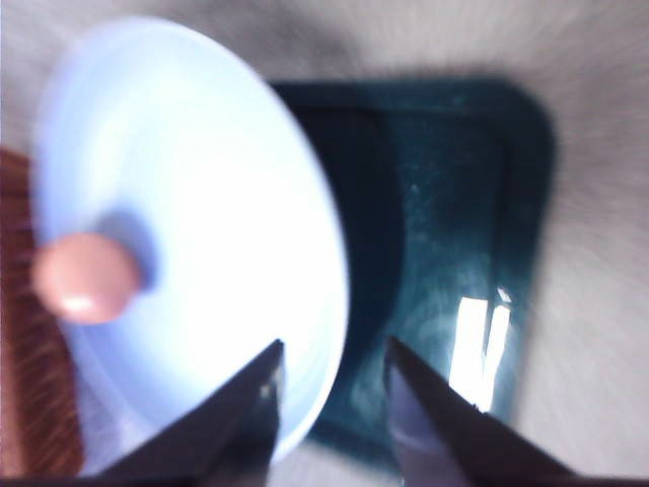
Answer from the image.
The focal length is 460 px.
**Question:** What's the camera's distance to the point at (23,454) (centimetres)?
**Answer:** The depth is 27.9 centimetres.

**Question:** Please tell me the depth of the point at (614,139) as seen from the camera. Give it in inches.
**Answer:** It's about 5.5 inches away.

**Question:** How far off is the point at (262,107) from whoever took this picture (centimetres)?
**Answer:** It's roughly 17.0 centimetres from the lens.

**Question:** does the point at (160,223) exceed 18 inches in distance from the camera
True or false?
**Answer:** false

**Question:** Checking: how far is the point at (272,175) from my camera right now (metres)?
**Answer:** That's 0.191 metres.

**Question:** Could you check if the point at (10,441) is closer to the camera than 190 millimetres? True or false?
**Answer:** false

